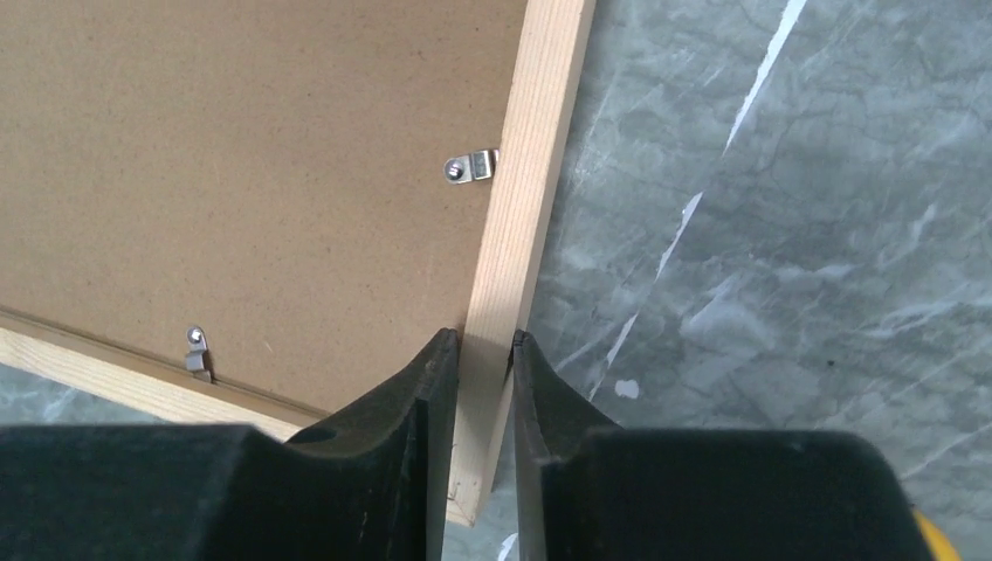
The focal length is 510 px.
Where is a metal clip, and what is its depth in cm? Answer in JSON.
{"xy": [473, 166], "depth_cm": 15.1}
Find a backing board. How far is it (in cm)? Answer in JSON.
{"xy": [232, 134], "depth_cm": 16.6}
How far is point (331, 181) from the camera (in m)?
0.16
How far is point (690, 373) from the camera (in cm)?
15.0
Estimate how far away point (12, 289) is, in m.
0.20
